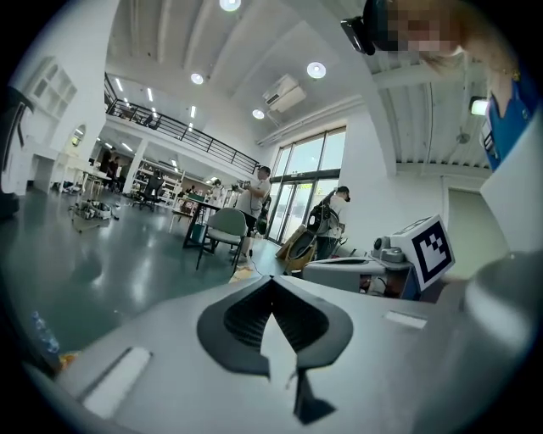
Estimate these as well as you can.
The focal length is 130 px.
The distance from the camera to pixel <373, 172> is 2.33 m.
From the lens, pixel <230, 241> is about 1.49 m away.
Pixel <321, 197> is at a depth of 3.69 m.
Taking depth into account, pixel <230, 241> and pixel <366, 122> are 4.34 m apart.
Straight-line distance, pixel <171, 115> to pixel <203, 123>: 2.65 m.
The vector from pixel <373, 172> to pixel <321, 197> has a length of 1.61 m.
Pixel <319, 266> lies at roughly 0.15 m from the camera.
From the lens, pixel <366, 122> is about 2.58 m away.
